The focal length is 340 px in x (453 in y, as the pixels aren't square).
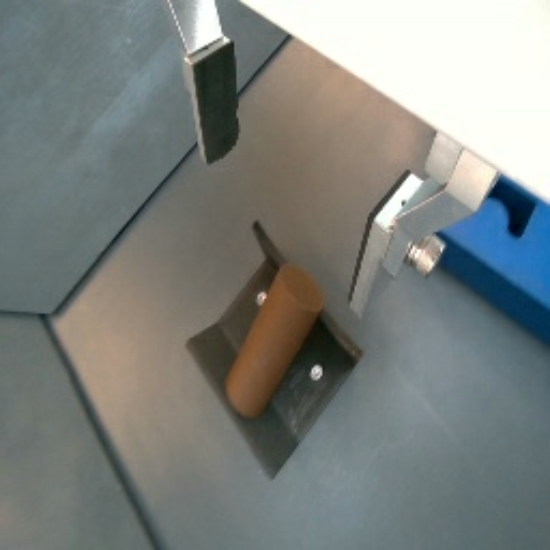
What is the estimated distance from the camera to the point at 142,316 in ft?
1.206

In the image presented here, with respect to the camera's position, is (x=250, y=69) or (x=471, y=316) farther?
(x=250, y=69)

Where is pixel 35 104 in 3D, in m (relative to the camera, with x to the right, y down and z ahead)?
(-0.235, -0.129, 0.335)

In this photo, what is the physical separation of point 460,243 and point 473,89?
0.816 ft

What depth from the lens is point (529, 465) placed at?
281mm

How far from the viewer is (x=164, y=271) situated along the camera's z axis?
375mm

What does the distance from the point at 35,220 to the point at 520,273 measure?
1.519ft

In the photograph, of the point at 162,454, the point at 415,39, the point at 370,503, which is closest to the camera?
the point at 415,39

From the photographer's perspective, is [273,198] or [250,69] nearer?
[273,198]

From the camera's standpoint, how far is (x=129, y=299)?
37.5 centimetres

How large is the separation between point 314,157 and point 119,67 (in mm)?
222

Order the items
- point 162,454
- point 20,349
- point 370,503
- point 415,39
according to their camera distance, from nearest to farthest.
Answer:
point 415,39 → point 370,503 → point 162,454 → point 20,349

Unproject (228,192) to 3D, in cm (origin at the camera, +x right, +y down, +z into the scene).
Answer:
(-4.5, -7.0, 38.2)

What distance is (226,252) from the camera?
0.367 metres

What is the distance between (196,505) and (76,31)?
0.372m

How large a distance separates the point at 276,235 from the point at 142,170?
0.538 feet

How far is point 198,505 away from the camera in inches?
12.50

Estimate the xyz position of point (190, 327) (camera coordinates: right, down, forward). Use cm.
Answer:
(-8.3, 4.2, 35.6)

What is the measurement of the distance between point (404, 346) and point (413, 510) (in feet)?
0.347

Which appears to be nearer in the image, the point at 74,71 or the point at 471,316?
the point at 471,316

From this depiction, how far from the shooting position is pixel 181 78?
0.377m

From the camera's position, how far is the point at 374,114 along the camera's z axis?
372 mm

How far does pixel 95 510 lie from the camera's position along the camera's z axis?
11.99 inches
